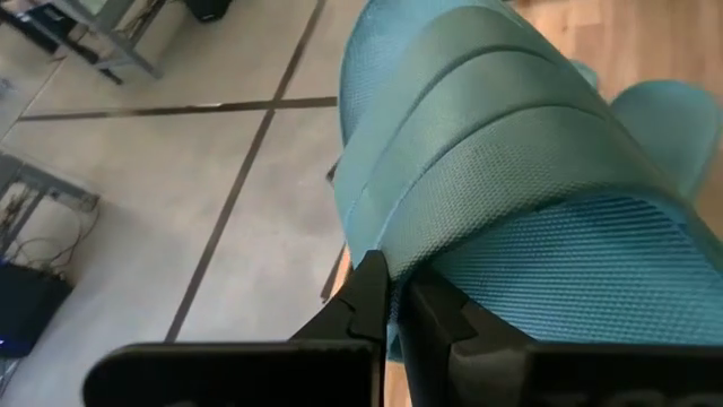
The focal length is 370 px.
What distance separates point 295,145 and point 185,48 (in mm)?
1962

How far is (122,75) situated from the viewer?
3.522 m

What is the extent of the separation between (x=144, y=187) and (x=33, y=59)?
339.1 centimetres

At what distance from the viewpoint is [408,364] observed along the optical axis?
87 mm

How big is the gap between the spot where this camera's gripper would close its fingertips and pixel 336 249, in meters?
1.550

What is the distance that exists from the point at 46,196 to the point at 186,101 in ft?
3.770

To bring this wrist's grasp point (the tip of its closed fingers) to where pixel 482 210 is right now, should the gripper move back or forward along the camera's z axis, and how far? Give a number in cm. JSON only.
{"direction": "back", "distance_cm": 2.4}

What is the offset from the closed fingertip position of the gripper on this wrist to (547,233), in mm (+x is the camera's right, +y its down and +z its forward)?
(51, -10, 12)

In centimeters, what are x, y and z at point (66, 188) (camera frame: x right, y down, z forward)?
(-207.9, -12.9, 252.8)

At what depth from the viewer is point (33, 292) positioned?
2.196m

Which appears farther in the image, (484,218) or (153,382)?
(484,218)

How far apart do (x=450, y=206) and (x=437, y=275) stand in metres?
0.017

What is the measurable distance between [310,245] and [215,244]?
1.999 feet

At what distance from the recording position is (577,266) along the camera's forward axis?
120mm

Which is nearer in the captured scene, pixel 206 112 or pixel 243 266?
pixel 243 266

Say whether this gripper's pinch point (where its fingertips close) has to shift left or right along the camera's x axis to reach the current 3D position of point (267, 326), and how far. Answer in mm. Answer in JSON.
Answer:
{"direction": "left", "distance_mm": 434}

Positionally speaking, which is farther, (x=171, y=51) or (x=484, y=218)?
(x=171, y=51)

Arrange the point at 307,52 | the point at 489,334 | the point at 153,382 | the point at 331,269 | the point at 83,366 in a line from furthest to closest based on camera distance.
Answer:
1. the point at 307,52
2. the point at 83,366
3. the point at 331,269
4. the point at 489,334
5. the point at 153,382

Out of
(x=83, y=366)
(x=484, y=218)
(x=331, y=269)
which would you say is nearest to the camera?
(x=484, y=218)

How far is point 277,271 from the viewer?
5.636 feet

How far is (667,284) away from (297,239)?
5.603ft

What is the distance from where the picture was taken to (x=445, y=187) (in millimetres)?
95

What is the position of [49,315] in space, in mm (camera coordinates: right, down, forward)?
(-1946, 675, 2241)

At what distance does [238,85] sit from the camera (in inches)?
102.73

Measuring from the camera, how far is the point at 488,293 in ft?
0.436

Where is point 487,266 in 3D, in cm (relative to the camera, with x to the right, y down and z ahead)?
(4.4, 2.1, 13.0)

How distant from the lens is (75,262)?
238.5cm
